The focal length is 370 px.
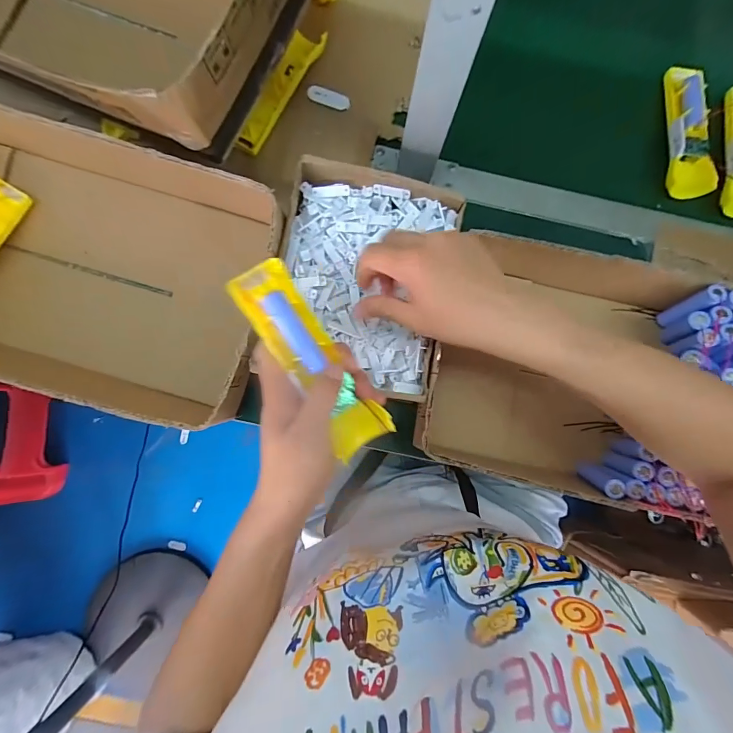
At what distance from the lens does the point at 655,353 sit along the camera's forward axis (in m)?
0.28

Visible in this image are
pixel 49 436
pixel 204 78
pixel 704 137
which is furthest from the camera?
pixel 49 436

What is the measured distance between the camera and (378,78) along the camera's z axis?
0.43 meters

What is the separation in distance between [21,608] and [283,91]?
1.52 metres

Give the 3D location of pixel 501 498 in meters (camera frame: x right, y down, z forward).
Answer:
(0.198, 0.194, 0.550)

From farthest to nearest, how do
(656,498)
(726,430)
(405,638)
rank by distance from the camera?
(656,498), (726,430), (405,638)

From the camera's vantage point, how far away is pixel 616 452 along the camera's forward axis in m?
0.40

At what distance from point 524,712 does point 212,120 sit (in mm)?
426

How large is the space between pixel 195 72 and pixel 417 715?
0.41 metres

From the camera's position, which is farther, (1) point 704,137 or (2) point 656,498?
(1) point 704,137

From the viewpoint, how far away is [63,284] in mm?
398

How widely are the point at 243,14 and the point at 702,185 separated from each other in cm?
50.6

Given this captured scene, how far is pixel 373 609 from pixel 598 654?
0.11m

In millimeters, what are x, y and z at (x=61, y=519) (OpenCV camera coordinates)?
(-939, 470, 1150)

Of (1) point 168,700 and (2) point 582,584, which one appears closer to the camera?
(2) point 582,584

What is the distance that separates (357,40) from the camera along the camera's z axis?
44.1cm

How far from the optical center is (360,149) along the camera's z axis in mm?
431

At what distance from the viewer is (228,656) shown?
256 mm

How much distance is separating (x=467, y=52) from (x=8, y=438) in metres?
1.30

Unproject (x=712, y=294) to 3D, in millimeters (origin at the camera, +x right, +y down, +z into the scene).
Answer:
(338, -71, 365)

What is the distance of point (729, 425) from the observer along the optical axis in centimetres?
25.7

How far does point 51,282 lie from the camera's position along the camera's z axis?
0.40m

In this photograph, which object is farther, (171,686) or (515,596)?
(171,686)
